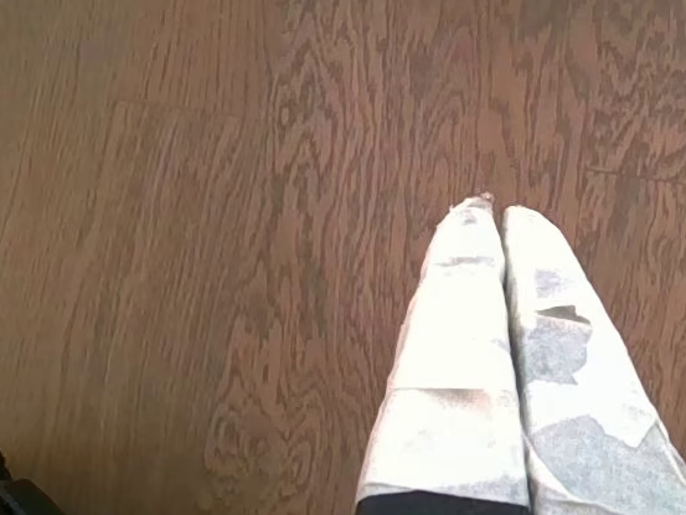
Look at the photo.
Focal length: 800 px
Estimate how far the surface at (555, 92) lies from the surface at (192, 93) in the physical scene.

~0.300m

depth from camera for the surface at (142, 77)

~0.686m

Camera-to-surface at (351, 360) range?

~0.641m

What's the straight distance from the surface at (681, 160) over to the surface at (351, 360)?

~0.316m

how far between the surface at (142, 77) and the surface at (42, 278)

~0.183m

how far away is the surface at (174, 145) from the camera in this shot

~0.676m

